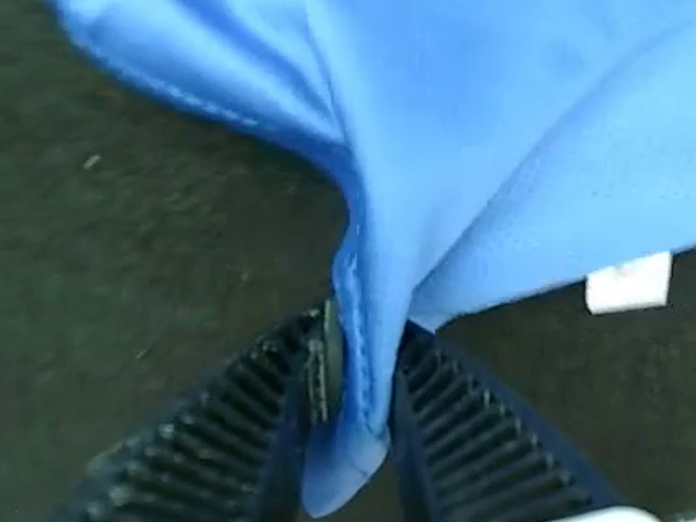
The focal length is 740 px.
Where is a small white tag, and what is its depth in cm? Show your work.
Position in the image: (626, 283)
Opposite edges: (585, 290), (669, 278)
Apparent size = √((669 - 585)² + (290 - 278)²) = 85 px
True size ≈ 1.9 cm
Depth = focal length × true size / apparent size = 740 × 1.9 / 85 = 16.5 cm
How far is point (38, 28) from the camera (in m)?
0.147
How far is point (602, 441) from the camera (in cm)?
19.3
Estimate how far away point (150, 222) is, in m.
0.167
